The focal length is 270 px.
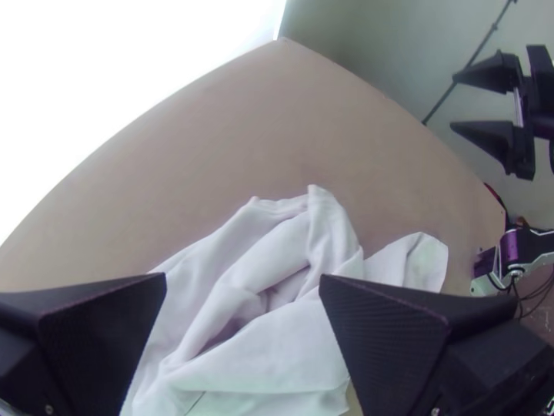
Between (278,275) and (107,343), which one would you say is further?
(278,275)

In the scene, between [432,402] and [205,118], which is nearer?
[432,402]

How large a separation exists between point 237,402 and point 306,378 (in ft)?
0.31

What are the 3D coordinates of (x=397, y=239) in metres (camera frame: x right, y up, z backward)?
(0.191, -0.048, -0.386)

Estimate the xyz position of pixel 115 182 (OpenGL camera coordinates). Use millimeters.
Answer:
(-226, 38, -322)

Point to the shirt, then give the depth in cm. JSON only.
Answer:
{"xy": [276, 338], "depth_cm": 21.4}

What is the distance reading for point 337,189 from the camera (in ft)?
1.31

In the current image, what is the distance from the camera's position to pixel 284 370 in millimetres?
198

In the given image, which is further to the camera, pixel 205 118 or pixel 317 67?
pixel 317 67

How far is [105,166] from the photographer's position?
32.9 cm

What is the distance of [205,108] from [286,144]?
0.15m

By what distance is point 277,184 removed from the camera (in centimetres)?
37.8

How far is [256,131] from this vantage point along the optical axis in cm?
41.5

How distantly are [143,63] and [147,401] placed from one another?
0.69 m

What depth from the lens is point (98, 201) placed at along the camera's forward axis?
11.96 inches

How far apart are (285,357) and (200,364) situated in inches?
2.92

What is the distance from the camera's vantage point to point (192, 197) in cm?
34.0

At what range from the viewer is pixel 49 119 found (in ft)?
1.28
